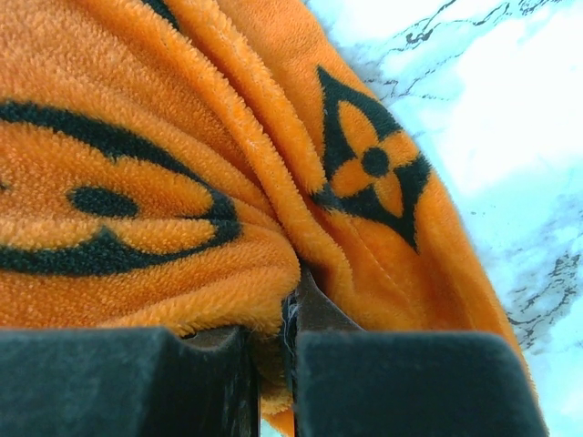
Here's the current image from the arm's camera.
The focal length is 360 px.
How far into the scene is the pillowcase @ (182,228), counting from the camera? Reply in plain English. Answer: It's about 0.105 m away.
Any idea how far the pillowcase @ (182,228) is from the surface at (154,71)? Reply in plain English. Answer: Around 0.055 m, point to point.
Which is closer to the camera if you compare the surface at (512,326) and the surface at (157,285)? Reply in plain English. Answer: The closer one is the surface at (157,285).
